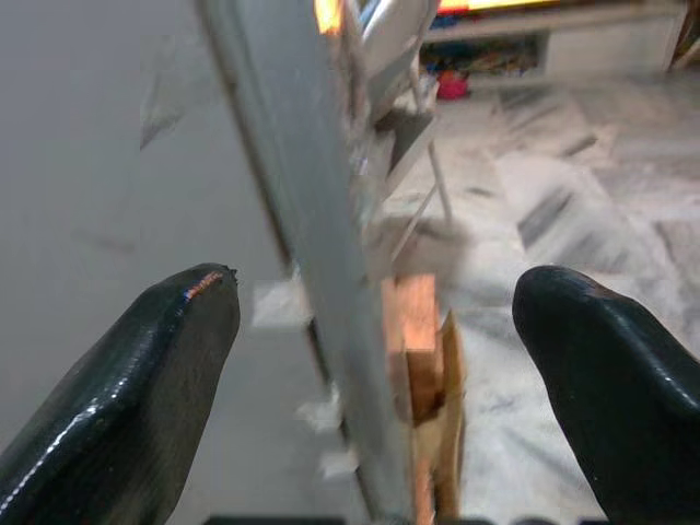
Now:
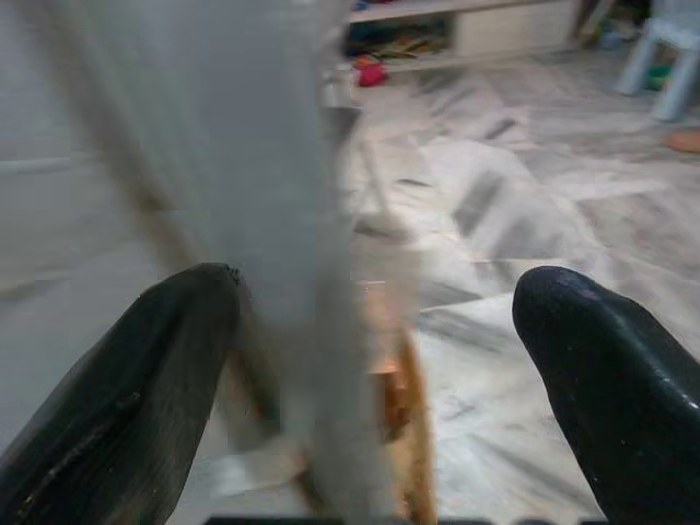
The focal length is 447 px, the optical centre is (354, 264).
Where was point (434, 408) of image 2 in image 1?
[472, 398]
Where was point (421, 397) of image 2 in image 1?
[460, 387]
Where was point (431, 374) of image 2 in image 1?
[473, 368]
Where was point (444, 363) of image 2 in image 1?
[487, 359]
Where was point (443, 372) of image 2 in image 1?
[485, 367]
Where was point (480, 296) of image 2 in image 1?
hidden
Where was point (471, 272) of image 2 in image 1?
hidden
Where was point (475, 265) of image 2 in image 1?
hidden
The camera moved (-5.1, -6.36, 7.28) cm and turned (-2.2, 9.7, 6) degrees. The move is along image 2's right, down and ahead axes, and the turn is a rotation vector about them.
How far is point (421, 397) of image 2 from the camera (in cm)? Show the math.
In image 1: (460, 387)
Lens distortion: small
Corrected for the turn = (460, 387) rotated by (2.2, -9.7, -6) degrees = (393, 358)
Disparity in y = 358 - 397 = -39 px
Pixels from centre = 358 - 264 = 94 px
Depth = (focal length × move down - pixels from centre × move ahead) / disparity = (447 × (-6.36) - 94 × 7.28) / (-39) = (-2842.92 - 684.32) / (-39) = -3527.24 / (-39) = 90.4 cm
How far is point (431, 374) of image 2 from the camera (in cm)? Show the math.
In image 1: (473, 368)
Lens distortion: small
Corrected for the turn = (473, 368) rotated by (2.2, -9.7, -6) degrees = (403, 339)
Disparity in y = 339 - 374 = -35 px
Pixels from centre = 339 - 264 = 75 px
Depth = (focal length × move down - pixels from centre × move ahead) / disparity = (447 × (-6.36) - 75 × 7.28) / (-35) = (-2842.92 - 546) / (-35) = -3388.92 / (-35) = 96.8 cm
